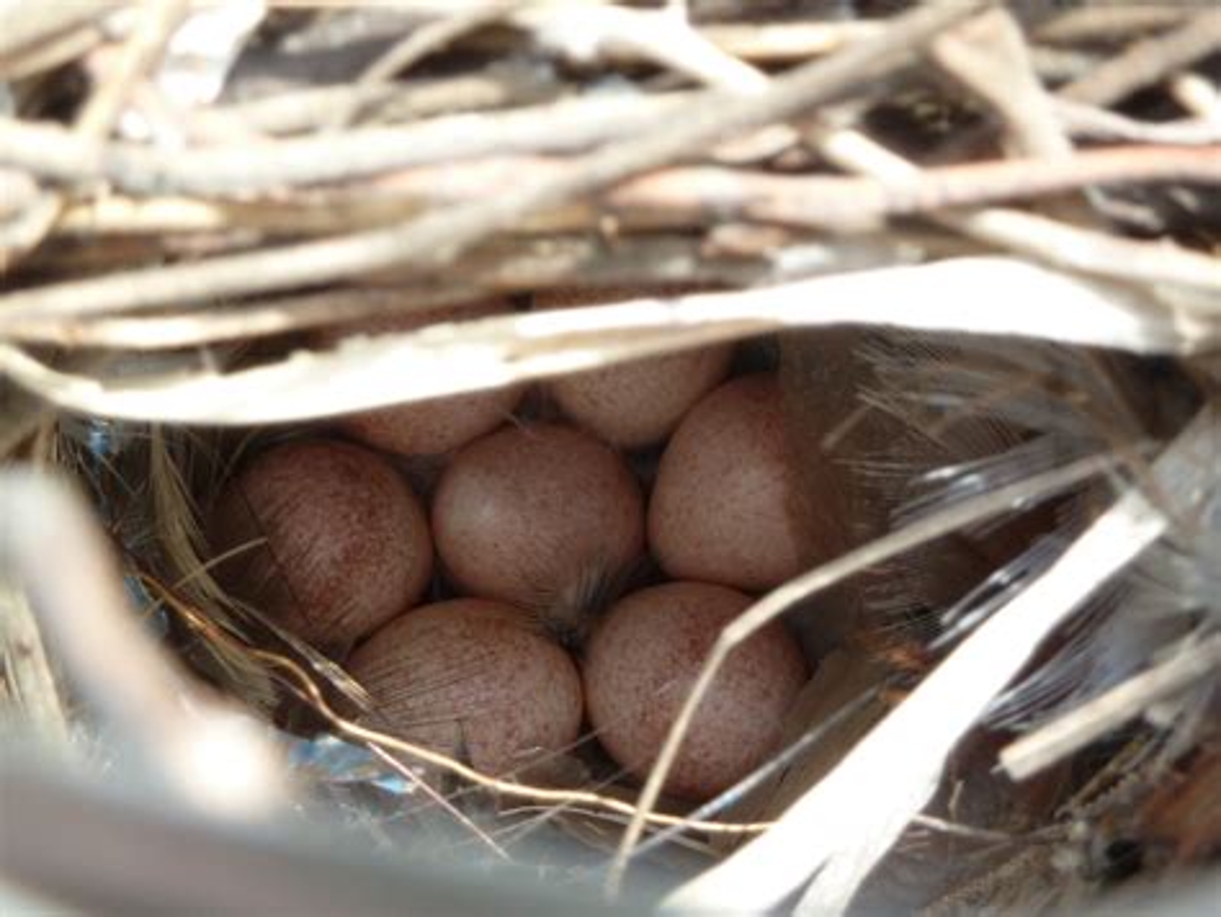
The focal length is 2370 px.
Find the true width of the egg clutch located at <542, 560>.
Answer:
About 41 mm across.
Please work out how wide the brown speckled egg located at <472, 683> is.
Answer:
It measures about 11 mm.
